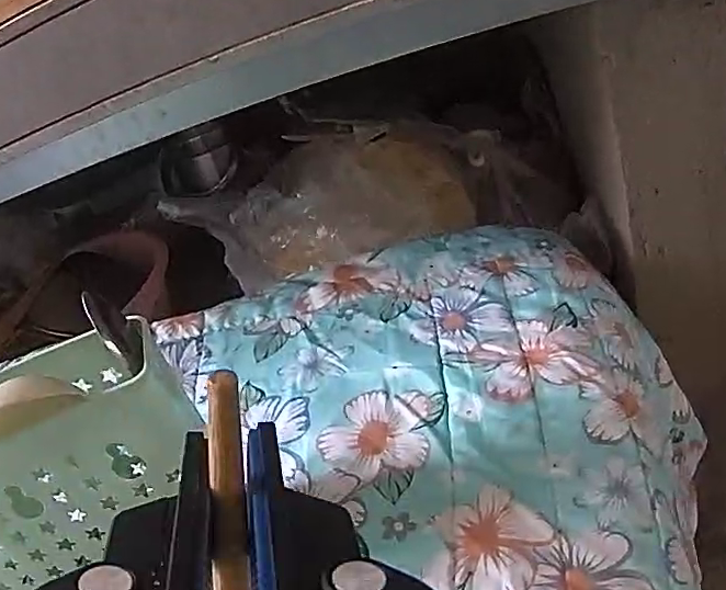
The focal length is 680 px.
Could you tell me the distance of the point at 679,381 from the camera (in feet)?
1.835

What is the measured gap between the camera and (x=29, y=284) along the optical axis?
82.0 cm

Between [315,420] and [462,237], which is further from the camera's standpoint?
[462,237]

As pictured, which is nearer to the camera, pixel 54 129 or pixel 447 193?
pixel 54 129

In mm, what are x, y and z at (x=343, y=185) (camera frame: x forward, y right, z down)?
(560, -15, -91)

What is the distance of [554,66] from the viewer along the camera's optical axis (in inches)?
23.19

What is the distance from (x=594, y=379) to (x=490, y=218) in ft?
0.952

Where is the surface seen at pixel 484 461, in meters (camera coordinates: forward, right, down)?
(0.351, 0.067, 0.088)

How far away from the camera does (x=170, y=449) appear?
30.3 centimetres

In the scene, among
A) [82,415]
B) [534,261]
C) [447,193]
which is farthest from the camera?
[447,193]

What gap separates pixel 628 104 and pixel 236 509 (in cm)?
40.1

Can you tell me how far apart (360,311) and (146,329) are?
8.10 inches

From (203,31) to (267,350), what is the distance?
0.784ft

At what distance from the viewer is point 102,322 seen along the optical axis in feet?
0.949

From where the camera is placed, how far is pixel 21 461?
281mm

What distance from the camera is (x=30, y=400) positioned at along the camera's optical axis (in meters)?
0.262

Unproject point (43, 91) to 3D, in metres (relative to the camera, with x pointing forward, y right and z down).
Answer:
(0.356, -0.187, -0.123)

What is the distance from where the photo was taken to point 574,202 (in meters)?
0.642

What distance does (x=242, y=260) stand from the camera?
0.690 m

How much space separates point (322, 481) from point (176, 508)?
0.291 m

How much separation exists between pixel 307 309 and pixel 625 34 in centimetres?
30.5

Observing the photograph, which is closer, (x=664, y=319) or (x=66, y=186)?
(x=664, y=319)

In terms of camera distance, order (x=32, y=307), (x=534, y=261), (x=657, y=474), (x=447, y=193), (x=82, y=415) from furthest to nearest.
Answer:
(x=32, y=307) > (x=447, y=193) > (x=534, y=261) > (x=657, y=474) > (x=82, y=415)
